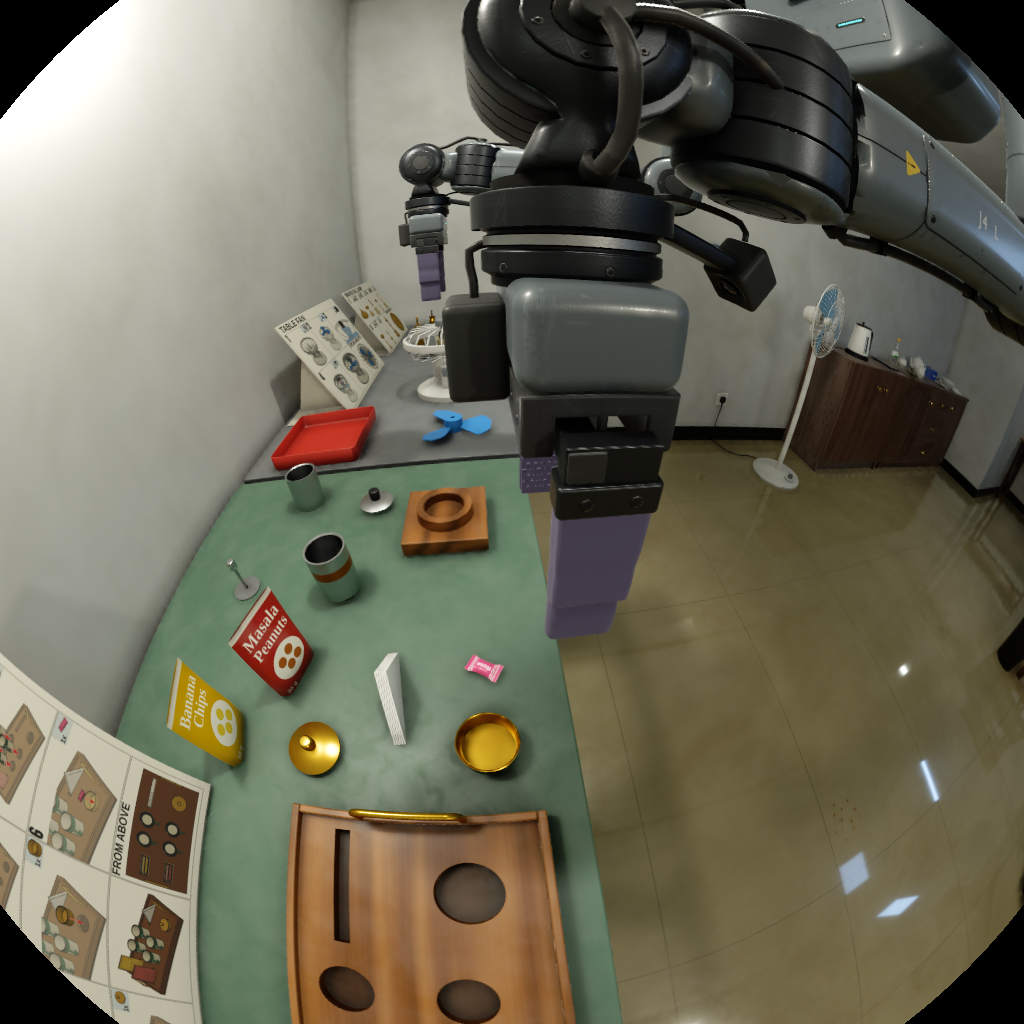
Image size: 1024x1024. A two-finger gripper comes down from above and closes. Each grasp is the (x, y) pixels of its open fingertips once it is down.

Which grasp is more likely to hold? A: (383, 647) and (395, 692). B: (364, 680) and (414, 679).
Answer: B

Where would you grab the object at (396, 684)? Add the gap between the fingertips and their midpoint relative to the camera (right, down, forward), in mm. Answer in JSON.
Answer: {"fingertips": [[373, 688], [406, 684]], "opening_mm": 34, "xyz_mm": [-121, 173, 346]}

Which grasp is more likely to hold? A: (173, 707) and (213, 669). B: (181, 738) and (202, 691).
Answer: A

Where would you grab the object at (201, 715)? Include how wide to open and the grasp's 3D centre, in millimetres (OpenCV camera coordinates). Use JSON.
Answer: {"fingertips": [[190, 746], [196, 668]], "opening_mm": 88, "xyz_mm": [-308, 187, 252]}

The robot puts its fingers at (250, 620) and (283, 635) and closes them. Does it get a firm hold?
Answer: Yes

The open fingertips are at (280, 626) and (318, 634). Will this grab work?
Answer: No

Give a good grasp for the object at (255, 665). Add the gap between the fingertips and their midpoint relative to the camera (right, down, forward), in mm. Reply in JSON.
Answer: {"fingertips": [[241, 666], [289, 601]], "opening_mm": 90, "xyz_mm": [-250, 123, 327]}

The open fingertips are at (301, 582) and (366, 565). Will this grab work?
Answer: Yes

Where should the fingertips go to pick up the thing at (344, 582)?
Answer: [[312, 586], [358, 561]]

